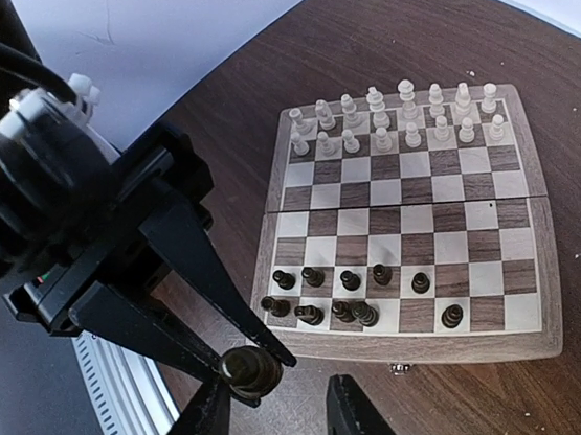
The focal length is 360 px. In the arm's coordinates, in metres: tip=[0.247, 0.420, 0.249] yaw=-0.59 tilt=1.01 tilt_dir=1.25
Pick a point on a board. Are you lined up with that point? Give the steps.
Board: at (452, 210)
Spot straight below the gripper: (383, 388)
Gap right in the image ≈ 0.089 m
Gap up in the image ≈ 0.144 m
Image right, in the arm's axes = (cos(yaw), sin(yaw)) = (cos(-0.59), sin(-0.59)) = (0.831, -0.556)
Image up, in the arm's axes = (-sin(yaw), cos(yaw)) = (0.556, 0.831)
Move = gap right × image right + gap up × image up = 0.089 × (0.831, -0.556) + 0.144 × (0.556, 0.831) = (0.154, 0.070) m
New position = tip + move = (0.247, 0.420) + (0.154, 0.070) = (0.401, 0.490) m
Length of the move = √(0.154² + 0.070²) = 0.169 m
Lined up (within 0.02 m)? 0.169 ≥ 0.02, so no
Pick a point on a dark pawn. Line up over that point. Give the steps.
Dark pawn: at (285, 279)
Spot straight below the gripper: (383, 388)
Gap right in the image ≈ -0.072 m
Gap up in the image ≈ 0.104 m
Image right, in the arm's axes = (cos(yaw), sin(yaw)) = (cos(-0.59), sin(-0.59)) = (0.831, -0.556)
Image up, in the arm's axes = (-sin(yaw), cos(yaw)) = (0.556, 0.831)
Move = gap right × image right + gap up × image up = -0.072 × (0.831, -0.556) + 0.104 × (0.556, 0.831) = (-0.002, 0.126) m
New position = tip + move = (0.247, 0.420) + (-0.002, 0.126) = (0.245, 0.546) m
Length of the move = √((-0.002)² + 0.126²) = 0.126 m
Lined up before moving (within 0.02 m)? 0.126 ≥ 0.02, so no
